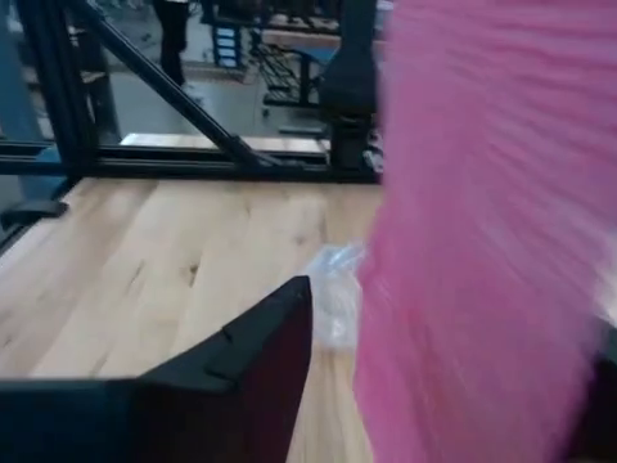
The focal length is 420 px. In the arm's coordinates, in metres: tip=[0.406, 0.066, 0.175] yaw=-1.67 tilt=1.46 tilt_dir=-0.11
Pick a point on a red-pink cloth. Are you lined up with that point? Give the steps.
Red-pink cloth: at (535, 95)
Spot straight below the gripper: (401, 300)
Error right in the picture ≈ 0.013 m
Error up in the picture ≈ -0.020 m, ignoring height (the point only appears above the landing spot because of the viewpoint)
Picture right, in the arm's axes = (cos(yaw), sin(yaw)) = (cos(-1.67), sin(-1.67)) = (-0.099, -0.995)
Picture up, in the arm's axes = (-sin(yaw), cos(yaw)) = (0.995, -0.099)
Move = error right × picture right + error up × picture up = 0.013 × (-0.099, -0.995) + (-0.020) × (0.995, -0.099) = (-0.021, -0.011) m
Goal = tip + move = (0.406, 0.066) + (-0.021, -0.011) = (0.385, 0.055) m
Distance to move = √((-0.021)² + (-0.011)²) = 0.024 m
Lined up (within 0.02 m)? 0.024 ≥ 0.02, so no
